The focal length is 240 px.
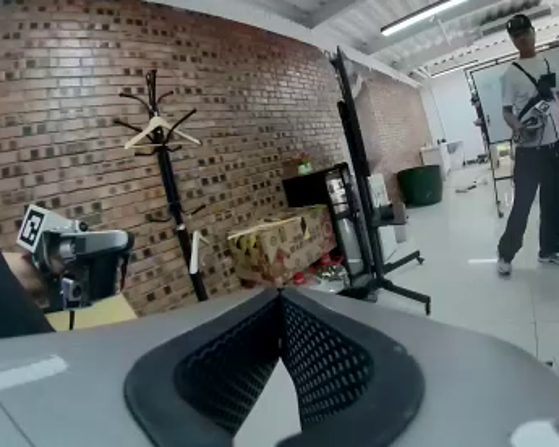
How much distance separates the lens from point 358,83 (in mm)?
1262

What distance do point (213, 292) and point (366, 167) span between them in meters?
1.174

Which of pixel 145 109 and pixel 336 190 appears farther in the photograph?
pixel 336 190

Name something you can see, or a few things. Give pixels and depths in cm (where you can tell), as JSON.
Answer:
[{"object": "brick wall", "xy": [36, 70]}, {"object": "cardboard box", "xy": [274, 245], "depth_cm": 135.7}, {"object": "black coat rack", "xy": [172, 206], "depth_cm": 110.7}, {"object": "pale clothes hanger", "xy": [161, 135]}, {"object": "person", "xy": [535, 167]}, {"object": "black stand", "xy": [362, 172]}]

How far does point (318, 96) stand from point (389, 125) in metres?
2.013

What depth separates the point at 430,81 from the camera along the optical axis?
4.573 m

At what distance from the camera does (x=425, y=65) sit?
14.334 ft

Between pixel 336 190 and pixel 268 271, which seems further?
pixel 336 190

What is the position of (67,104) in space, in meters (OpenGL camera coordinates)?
(-1.103, 0.550, -0.918)

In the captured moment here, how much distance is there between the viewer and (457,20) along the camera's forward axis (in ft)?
8.471

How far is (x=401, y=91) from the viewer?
442.3 centimetres

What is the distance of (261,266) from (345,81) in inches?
43.34

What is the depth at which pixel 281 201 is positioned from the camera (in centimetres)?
194.2

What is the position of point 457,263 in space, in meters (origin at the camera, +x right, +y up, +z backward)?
(1.506, -0.399, -1.860)

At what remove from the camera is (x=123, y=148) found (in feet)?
3.764

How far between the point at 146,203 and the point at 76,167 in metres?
0.409

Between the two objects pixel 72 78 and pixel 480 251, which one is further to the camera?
pixel 480 251

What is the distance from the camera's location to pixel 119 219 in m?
1.156
